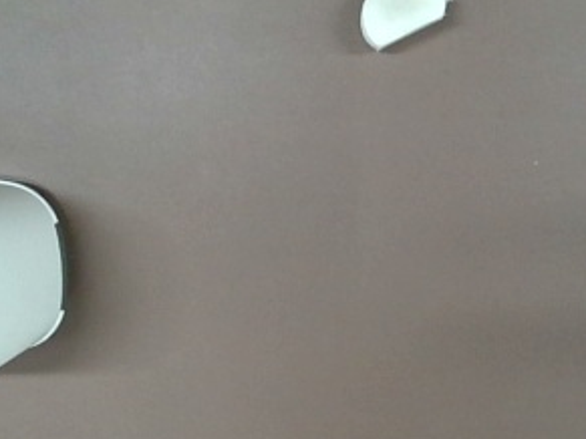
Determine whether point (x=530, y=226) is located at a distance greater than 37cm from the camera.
yes
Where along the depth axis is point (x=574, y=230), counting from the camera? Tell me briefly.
59.7cm.
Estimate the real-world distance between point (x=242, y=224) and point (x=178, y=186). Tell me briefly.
roughly 5.9cm
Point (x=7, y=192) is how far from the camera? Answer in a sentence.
The camera is 60.6cm from point (x=7, y=192).
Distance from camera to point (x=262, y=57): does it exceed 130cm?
no
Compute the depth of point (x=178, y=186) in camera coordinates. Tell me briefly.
Estimated at 62.1cm.
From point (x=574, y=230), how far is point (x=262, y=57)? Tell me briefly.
~27.5cm
